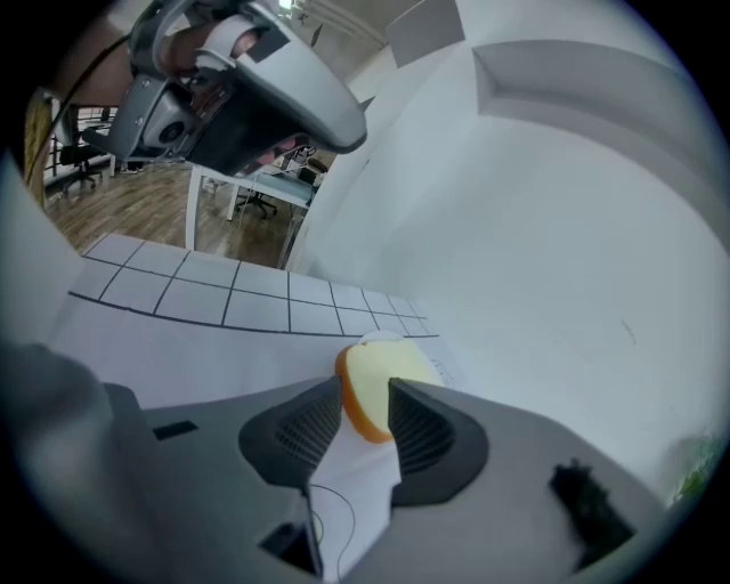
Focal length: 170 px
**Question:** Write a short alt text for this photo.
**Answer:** Fisheye view of a dark two-jawed gripper at a bread-like slice on a white surface, with a second device and an office behind.

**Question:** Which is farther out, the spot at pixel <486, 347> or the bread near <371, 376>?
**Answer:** The spot at pixel <486, 347>.

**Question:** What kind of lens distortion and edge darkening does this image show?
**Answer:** It has a wide fisheye look, with curved lines and black corners around a round view.

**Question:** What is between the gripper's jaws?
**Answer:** A piece that looks like a slice of bread, pale with an orange-brown edge, is between the jaw tips.

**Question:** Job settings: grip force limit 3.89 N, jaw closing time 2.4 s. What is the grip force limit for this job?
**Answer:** 3.89 N

